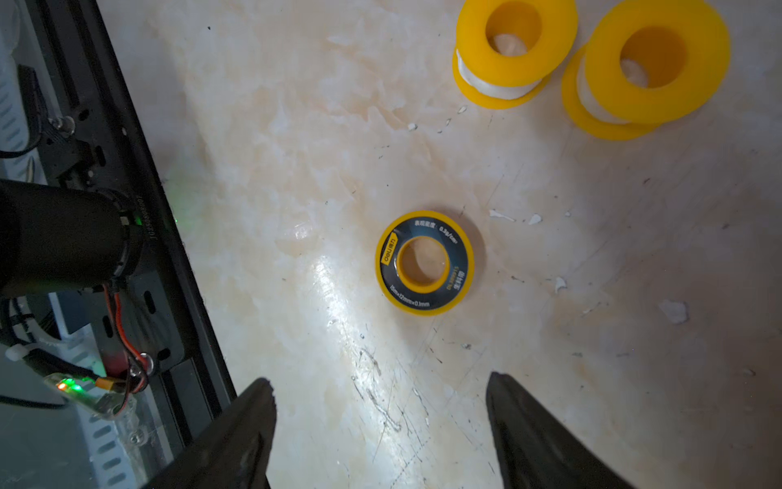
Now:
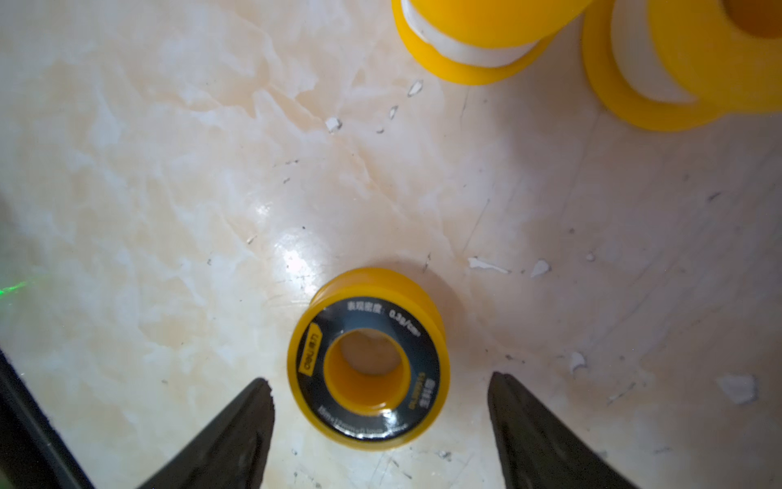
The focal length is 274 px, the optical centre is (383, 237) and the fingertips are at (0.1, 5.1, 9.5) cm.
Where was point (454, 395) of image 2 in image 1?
[476, 300]
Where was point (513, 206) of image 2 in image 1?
[518, 179]
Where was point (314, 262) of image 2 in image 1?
[391, 207]
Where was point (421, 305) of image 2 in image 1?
[458, 226]
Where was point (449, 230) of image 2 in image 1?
[477, 192]
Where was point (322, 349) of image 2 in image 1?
[397, 248]
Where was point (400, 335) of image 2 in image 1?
[445, 242]
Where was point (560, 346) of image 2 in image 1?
[548, 272]
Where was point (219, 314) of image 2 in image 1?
[327, 236]
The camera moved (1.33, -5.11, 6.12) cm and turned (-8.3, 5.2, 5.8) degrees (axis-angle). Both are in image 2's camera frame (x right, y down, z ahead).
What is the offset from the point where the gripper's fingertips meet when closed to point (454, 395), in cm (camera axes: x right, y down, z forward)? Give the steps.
Match in image 1: (476, 300)
Lens distortion: small
Without the rotation = (476, 300) rotated by (8.3, -5.2, -5.8) degrees = (451, 250)
Shift in y = 250 - 395 = -145 px
Pixels from centre = 250 - 237 = 13 px
Depth = (focal length × move down - pixels from centre × move ahead) / shift = (274 × (-5.11) - 13 × 6.12) / (-145) = (-1400.14 - 79.56) / (-145) = -1479.7 / (-145) = 10.2 cm
Right of the camera ≈ 2.7 cm
Down from the camera ≈ 5.5 cm
From the fingertips = (right, down, depth) - fingertips = (2.7, 5.5, 10.2) - (0.1, 5.1, 9.5) = (2.6, 0.4, 0.7) cm
Would closing now pinch that exact spot? maybe
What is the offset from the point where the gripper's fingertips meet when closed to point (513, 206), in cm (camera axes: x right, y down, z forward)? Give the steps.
Match in image 1: (518, 179)
Lens distortion: small
Without the rotation = (518, 179) rotated by (8.3, -5.2, -5.8) degrees = (485, 127)
Shift in y = 127 - 206 = -79 px
Pixels from centre = 127 - 237 = -110 px
Depth = (focal length × move down - pixels from centre × move ahead) / shift = (274 × (-5.11) - (-110) × 6.12) / (-79) = (-1400.14 - (-673.2)) / (-79) = -726.94 / (-79) = 9.2 cm
Right of the camera = (x - centre x) × depth / focal length = (513 - 383) × 9.2 / 274 = 4.4 cm
Down from the camera = (y - centre y) × depth / focal length = (206 - 237) × 9.2 / 274 = -1.0 cm
From the fingertips = (right, down, depth) - fingertips = (4.4, -1.0, 9.2) - (0.1, 5.1, 9.5) = (4.3, -6.1, -0.3) cm
Would closing now pinch that exact spot? no
